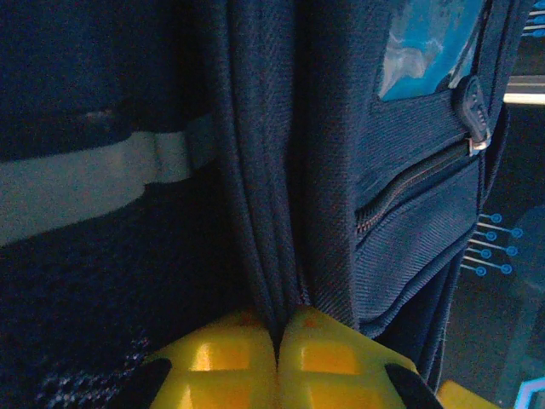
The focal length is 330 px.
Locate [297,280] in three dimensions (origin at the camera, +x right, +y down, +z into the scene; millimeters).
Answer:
(7, 21, 91)

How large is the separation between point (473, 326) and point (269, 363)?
0.76m

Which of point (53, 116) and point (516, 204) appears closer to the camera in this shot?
point (53, 116)

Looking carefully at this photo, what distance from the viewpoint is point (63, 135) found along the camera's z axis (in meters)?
0.05

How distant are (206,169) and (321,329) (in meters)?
0.04

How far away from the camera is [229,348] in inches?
2.78

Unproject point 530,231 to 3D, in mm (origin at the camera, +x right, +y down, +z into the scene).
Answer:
(494, 52, 628)

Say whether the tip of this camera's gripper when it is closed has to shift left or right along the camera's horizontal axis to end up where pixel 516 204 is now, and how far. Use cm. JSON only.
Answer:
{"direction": "right", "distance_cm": 47.8}

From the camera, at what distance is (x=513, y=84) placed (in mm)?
634

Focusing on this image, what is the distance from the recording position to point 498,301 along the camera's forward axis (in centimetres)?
64.6

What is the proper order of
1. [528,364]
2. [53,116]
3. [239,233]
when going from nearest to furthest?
[53,116] < [239,233] < [528,364]

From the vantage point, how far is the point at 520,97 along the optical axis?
2.090 ft

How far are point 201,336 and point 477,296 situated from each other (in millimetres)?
752

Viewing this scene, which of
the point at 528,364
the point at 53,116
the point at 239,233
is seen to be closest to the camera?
the point at 53,116

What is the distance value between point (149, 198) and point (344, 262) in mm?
51

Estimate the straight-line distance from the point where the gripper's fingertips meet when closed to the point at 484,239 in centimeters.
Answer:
72.0

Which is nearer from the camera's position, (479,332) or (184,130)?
(184,130)

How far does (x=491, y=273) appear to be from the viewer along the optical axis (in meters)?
0.66

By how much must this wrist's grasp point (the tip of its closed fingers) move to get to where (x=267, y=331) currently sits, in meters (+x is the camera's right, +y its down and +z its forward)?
(-0.002, -0.006, -0.019)

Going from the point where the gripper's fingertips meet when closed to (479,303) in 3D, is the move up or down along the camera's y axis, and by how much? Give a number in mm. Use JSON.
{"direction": "down", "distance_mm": 167}

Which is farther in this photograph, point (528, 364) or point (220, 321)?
point (528, 364)

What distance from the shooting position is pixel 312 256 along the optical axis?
0.09m

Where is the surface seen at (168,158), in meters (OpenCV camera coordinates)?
(-0.021, -0.009, 0.066)

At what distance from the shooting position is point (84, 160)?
0.06m

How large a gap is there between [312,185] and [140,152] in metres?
0.04

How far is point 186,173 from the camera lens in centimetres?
6.9

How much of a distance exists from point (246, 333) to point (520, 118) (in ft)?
2.60
